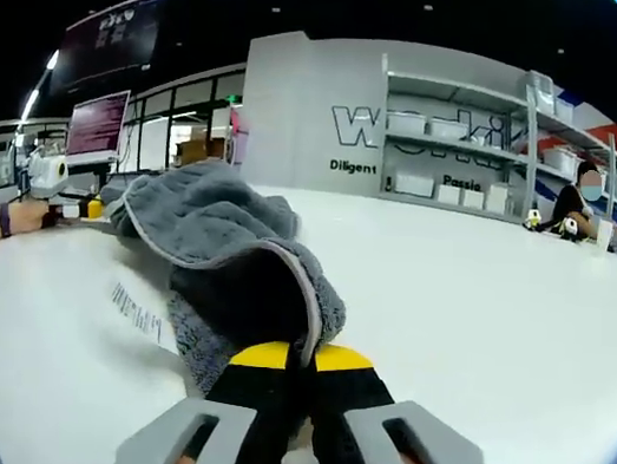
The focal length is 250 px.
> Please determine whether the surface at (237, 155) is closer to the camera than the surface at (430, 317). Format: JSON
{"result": false}
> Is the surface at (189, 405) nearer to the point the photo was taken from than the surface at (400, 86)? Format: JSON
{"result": true}
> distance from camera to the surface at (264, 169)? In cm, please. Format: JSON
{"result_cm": 277}
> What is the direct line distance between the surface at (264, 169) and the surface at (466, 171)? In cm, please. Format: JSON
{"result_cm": 228}
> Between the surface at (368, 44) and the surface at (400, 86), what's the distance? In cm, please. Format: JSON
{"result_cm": 84}
